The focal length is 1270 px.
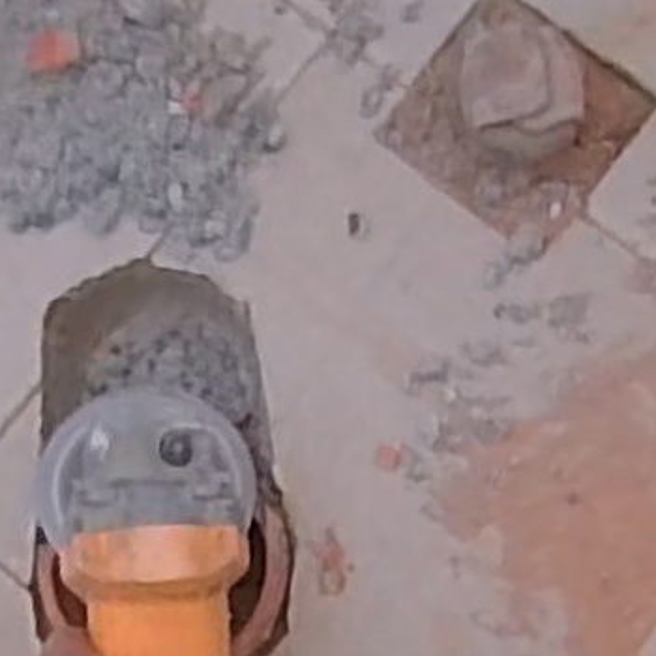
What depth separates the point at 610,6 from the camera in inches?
25.41

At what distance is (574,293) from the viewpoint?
2.001 ft

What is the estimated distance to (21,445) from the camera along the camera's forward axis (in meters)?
0.626

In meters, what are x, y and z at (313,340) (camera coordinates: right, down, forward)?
(-0.006, 0.006, 0.617)

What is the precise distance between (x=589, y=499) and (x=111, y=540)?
0.716 feet

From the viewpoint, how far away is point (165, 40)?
661 mm

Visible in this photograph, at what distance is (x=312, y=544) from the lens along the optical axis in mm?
594

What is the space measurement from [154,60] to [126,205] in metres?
0.075

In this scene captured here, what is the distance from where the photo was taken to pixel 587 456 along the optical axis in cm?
58.6

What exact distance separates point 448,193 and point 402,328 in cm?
7.3

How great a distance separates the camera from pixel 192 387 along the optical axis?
684mm

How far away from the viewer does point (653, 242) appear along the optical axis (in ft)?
2.006

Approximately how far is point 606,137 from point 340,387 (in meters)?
0.182

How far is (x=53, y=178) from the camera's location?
0.653 metres

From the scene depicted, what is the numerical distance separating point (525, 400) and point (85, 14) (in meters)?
0.293

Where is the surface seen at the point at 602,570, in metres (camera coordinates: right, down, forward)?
(0.127, 0.112, 0.574)

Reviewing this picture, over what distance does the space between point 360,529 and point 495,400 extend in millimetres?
88

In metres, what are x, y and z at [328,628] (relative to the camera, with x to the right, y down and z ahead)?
(0.000, 0.139, 0.583)
